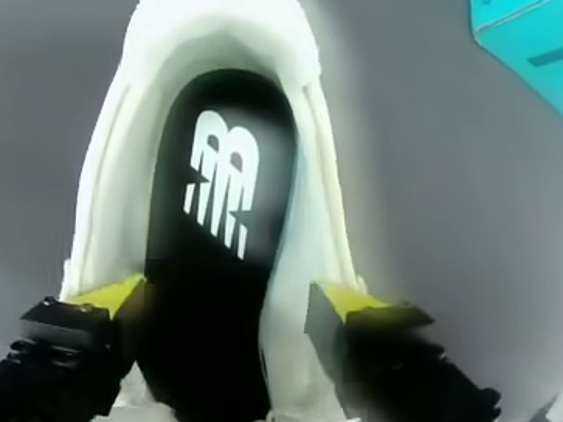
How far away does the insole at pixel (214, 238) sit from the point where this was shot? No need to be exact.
13 cm

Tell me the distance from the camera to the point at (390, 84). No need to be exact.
19 cm

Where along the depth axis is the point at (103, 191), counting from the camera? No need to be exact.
9 cm

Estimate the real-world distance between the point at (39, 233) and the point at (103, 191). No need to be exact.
11 cm

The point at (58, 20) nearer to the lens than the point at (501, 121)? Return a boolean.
true

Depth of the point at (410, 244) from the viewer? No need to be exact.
21 cm

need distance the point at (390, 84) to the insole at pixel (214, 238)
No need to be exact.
15 cm

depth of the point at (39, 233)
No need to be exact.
15 cm

